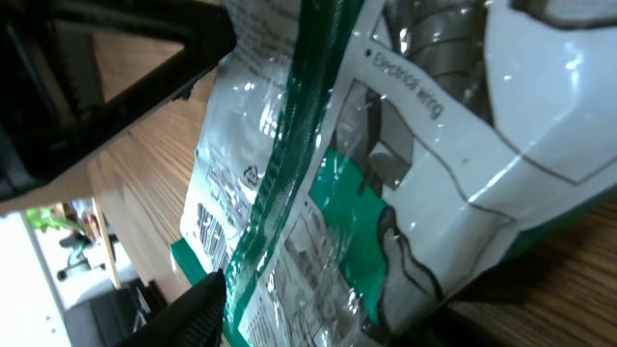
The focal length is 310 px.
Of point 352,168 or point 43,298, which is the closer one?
point 352,168

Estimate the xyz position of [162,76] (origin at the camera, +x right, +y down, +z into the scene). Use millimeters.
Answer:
(-47, -32, 103)

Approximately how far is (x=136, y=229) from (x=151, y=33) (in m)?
0.365

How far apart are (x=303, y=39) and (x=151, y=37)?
0.183ft

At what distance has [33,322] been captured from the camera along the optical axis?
1982 mm

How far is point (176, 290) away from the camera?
317mm

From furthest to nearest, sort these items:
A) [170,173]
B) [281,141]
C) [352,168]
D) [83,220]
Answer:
[83,220] > [170,173] > [281,141] > [352,168]

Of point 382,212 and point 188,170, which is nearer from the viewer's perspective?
point 382,212

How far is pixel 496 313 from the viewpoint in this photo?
74 mm

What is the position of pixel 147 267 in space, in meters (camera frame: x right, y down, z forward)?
(-0.210, 0.125, 0.412)

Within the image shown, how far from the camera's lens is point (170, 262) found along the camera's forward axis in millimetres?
308

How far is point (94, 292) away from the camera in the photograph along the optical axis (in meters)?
2.097

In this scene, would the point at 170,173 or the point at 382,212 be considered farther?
the point at 170,173

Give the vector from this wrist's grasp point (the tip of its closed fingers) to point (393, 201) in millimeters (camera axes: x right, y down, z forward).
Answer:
(20, -28, -24)

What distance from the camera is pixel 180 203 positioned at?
0.767 ft

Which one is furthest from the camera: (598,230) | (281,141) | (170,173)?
(170,173)

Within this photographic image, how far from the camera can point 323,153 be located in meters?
0.085

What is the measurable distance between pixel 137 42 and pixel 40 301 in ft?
8.416

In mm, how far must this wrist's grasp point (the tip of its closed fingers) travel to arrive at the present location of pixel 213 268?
81

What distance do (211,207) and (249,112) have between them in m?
0.060

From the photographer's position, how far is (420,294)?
0.069 meters

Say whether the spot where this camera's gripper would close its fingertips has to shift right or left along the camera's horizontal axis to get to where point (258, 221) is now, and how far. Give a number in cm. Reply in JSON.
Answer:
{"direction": "left", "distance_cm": 1.8}

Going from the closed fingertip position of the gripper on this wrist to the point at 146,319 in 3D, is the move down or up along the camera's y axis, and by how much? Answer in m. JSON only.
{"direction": "down", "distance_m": 0.131}

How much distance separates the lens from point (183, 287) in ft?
0.965

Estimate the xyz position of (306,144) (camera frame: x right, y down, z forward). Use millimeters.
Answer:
(0, -8, 91)

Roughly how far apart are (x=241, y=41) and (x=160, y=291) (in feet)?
1.211

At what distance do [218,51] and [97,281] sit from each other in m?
2.545
